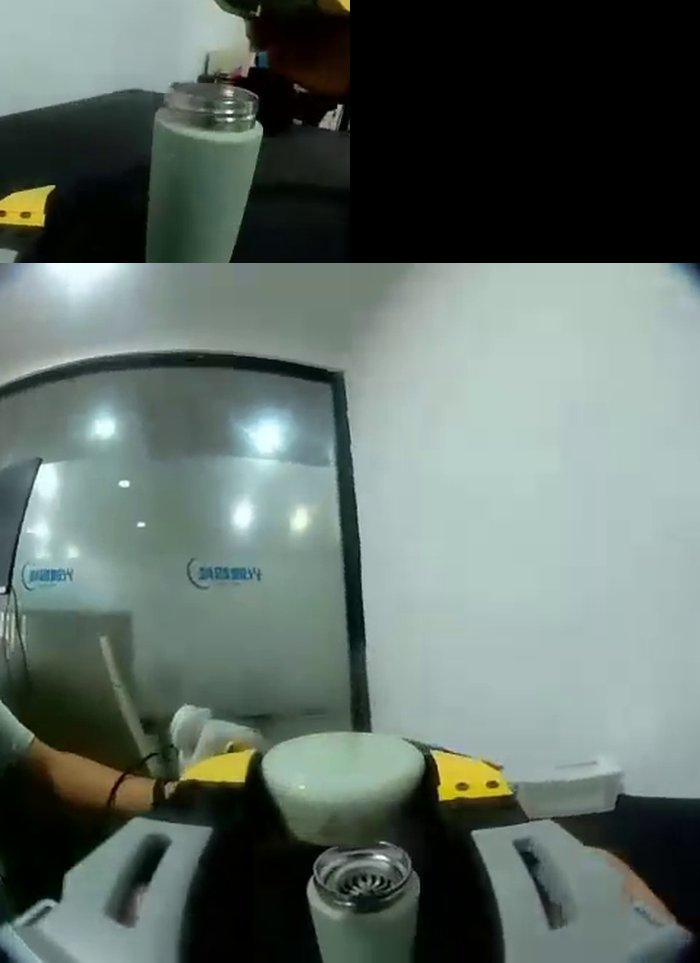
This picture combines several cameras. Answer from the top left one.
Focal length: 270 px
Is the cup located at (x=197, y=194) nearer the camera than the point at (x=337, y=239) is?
Yes.

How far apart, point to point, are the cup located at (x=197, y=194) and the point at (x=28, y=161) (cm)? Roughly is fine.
30

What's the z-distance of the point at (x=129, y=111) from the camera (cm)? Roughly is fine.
61

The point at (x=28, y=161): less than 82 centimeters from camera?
Yes.

